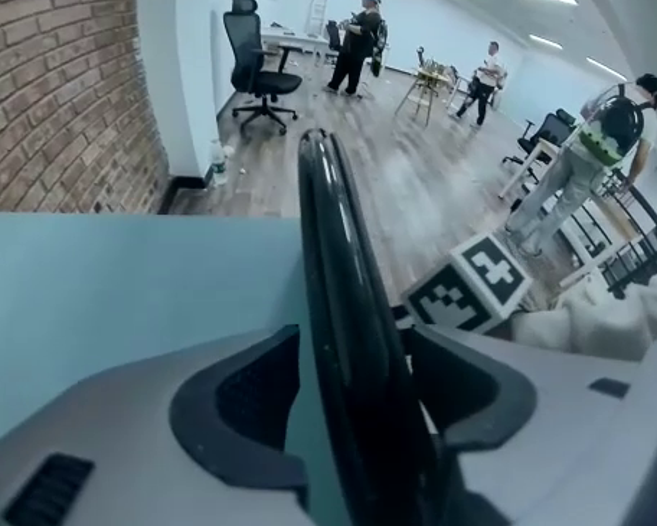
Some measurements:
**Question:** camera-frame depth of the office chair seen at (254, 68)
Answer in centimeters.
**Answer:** 123.6 centimeters.

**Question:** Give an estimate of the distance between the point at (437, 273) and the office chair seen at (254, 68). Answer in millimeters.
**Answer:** 1961 millimeters.

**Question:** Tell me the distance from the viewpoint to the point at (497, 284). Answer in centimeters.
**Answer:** 13.3 centimeters.

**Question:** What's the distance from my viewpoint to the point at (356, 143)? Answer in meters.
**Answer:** 1.922 meters.

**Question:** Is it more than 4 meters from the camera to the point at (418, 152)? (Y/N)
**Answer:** N.

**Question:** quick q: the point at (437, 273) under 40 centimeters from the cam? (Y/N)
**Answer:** Y.

